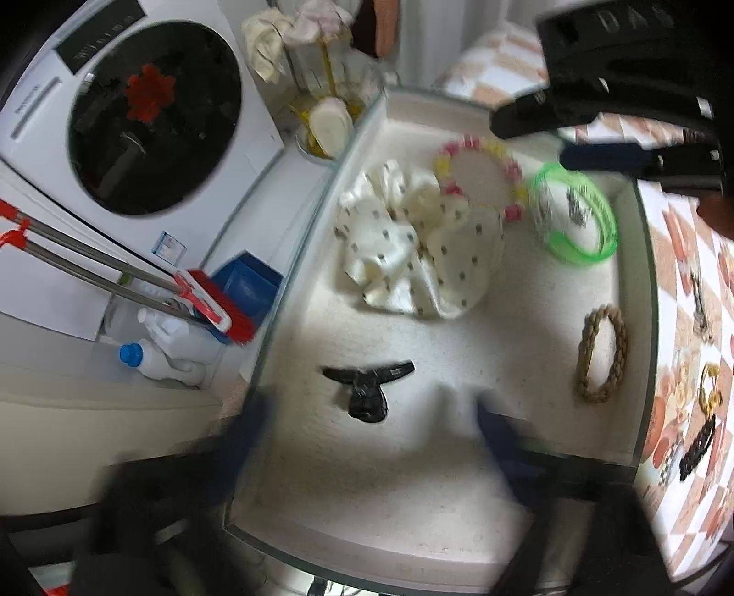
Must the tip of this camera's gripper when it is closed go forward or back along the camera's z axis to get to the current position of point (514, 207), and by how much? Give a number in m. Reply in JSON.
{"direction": "forward", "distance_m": 0.021}

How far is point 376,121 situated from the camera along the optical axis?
16.5 cm

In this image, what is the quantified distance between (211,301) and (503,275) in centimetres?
64.2

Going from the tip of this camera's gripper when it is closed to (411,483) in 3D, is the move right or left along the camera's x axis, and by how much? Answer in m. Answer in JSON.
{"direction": "right", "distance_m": 0.022}

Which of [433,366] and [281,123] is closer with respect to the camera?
[433,366]

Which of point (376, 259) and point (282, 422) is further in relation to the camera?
point (282, 422)

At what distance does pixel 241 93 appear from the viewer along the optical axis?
547mm

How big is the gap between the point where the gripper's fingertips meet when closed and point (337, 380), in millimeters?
17

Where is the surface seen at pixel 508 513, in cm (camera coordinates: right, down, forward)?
(7.9, 11.5, 11.8)

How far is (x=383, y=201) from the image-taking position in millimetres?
138

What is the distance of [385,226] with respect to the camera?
0.12 meters

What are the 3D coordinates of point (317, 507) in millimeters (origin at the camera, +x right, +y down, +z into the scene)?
(-29, 108, 128)

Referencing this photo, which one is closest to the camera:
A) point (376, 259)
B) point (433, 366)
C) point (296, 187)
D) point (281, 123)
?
point (376, 259)

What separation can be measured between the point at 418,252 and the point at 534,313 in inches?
3.20

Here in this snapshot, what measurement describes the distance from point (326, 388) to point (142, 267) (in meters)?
0.74

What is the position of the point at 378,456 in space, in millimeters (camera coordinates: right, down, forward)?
(4, 74, 132)

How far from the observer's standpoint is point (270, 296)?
2.551 feet

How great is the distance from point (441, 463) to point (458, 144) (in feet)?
0.67

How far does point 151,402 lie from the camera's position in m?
0.46

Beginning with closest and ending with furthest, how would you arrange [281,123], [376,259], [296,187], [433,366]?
1. [376,259]
2. [433,366]
3. [296,187]
4. [281,123]

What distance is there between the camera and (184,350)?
0.61 m

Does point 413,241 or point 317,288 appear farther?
point 317,288

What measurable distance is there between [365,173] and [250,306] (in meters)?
0.71

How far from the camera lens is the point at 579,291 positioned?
143 mm

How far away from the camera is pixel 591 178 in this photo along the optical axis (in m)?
0.15

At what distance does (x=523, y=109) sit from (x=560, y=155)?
0.186 ft

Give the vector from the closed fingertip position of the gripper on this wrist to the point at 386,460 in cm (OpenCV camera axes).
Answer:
(0.9, 4.1, 0.1)
